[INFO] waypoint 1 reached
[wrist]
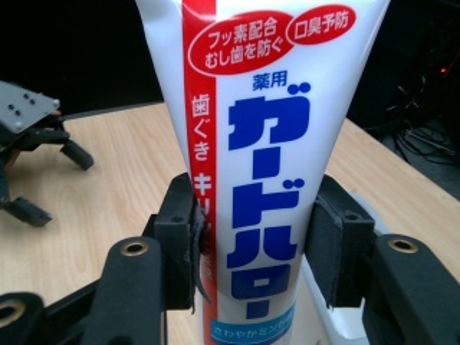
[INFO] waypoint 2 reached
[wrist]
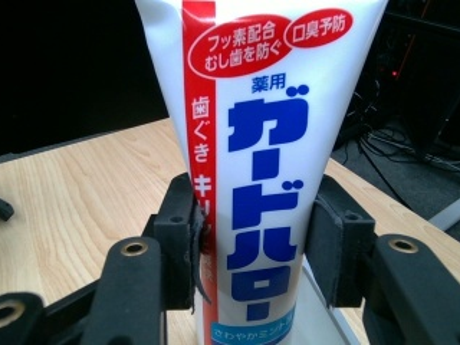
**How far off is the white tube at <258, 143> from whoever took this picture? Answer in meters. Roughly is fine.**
0.07 m

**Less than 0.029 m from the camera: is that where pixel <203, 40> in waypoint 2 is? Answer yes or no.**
no

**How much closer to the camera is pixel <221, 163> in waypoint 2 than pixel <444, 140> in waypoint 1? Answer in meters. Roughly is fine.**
1.74 m

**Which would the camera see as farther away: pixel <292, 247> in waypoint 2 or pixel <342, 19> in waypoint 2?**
pixel <292, 247> in waypoint 2

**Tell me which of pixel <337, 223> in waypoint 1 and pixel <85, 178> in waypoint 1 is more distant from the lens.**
pixel <85, 178> in waypoint 1

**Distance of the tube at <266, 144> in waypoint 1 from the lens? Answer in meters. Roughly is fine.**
0.07 m

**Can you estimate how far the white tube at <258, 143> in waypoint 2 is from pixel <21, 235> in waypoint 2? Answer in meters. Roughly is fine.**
0.38 m

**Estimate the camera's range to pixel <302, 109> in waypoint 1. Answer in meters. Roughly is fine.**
0.07 m

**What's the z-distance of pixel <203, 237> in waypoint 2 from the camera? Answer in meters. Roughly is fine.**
0.09 m

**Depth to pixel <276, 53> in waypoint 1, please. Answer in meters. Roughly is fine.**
0.06 m

